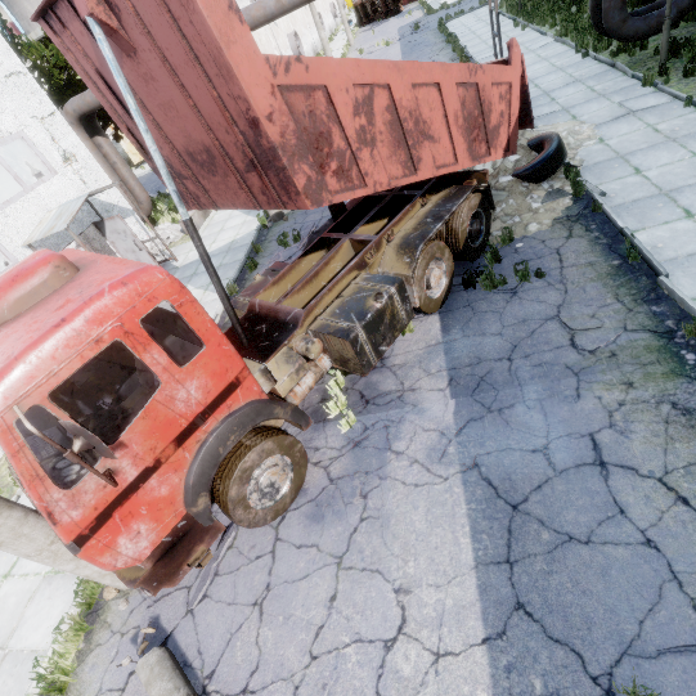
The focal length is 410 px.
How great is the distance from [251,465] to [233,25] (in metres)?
4.52

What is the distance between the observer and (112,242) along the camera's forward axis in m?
14.1

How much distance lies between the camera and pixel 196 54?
388cm

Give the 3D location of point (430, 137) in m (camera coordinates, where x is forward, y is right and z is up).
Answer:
(6.00, 1.21, 3.08)

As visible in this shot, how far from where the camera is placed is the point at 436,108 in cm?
597

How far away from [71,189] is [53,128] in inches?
76.7

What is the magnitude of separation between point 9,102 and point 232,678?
50.3 ft

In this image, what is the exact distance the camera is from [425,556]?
468 centimetres

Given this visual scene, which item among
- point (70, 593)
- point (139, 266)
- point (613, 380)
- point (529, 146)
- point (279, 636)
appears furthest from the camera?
point (529, 146)

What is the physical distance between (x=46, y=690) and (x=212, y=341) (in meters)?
4.72

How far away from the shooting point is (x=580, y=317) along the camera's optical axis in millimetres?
6232

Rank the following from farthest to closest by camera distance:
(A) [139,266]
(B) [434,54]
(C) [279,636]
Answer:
1. (B) [434,54]
2. (C) [279,636]
3. (A) [139,266]

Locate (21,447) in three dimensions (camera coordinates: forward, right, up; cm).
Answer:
(325, -255, -78)

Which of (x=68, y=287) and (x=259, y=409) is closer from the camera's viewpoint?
(x=68, y=287)

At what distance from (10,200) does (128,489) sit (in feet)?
37.7

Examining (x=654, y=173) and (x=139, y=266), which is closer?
(x=139, y=266)

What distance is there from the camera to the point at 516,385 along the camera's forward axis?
231 inches

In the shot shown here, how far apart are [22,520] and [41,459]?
3.65 feet

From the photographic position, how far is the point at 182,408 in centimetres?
415

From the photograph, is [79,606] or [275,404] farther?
[79,606]

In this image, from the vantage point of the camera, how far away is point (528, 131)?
10.1m

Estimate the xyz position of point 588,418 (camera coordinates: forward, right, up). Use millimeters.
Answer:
(5115, 3012, -886)

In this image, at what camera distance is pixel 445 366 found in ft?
21.7
